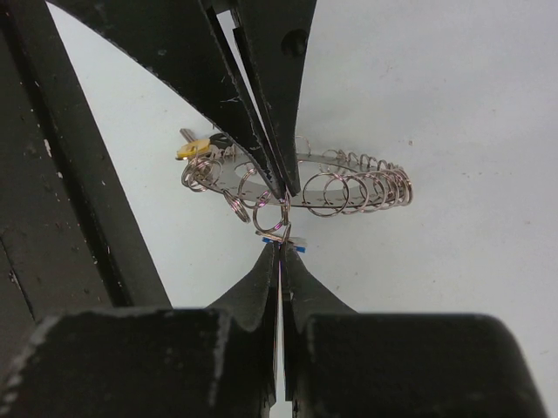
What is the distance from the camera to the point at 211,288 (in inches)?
11.33

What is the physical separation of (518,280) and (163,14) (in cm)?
35.4

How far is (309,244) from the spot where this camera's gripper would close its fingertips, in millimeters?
148

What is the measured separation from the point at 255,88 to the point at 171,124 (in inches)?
8.10

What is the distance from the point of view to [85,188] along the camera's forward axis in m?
0.290

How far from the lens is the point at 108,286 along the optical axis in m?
0.281

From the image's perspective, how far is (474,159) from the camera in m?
0.311

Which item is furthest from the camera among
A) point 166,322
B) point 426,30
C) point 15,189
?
point 426,30

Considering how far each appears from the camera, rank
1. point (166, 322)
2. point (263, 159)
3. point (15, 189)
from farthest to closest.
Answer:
point (15, 189) → point (263, 159) → point (166, 322)

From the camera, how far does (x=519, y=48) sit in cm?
31.9

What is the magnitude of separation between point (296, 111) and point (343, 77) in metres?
0.213

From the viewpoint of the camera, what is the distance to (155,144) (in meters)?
0.288

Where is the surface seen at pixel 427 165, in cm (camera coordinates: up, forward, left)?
(4.2, 30.7, -13.1)

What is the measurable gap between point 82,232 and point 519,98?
0.409m

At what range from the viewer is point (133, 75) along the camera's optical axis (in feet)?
0.947

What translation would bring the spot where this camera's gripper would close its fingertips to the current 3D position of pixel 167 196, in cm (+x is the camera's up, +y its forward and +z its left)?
(3.0, 13.8, 9.6)

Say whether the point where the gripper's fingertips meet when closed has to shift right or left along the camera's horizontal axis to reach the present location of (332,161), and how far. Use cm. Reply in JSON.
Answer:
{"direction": "right", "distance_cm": 4.3}

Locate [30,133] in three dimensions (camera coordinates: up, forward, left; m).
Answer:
(0.064, 0.278, 0.209)

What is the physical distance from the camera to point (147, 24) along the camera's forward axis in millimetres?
72

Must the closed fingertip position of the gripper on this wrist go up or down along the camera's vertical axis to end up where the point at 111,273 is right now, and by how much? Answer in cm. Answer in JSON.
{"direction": "down", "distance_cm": 3.6}

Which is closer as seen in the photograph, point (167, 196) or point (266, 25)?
point (266, 25)

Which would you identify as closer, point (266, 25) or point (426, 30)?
point (266, 25)

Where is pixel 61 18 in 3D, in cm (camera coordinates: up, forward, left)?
(16.5, 28.8, 18.9)

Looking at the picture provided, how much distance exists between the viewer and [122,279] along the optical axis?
11.32 inches

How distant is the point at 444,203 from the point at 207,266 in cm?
21.6

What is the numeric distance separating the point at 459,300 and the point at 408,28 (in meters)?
0.252

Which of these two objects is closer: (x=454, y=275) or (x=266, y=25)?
(x=266, y=25)
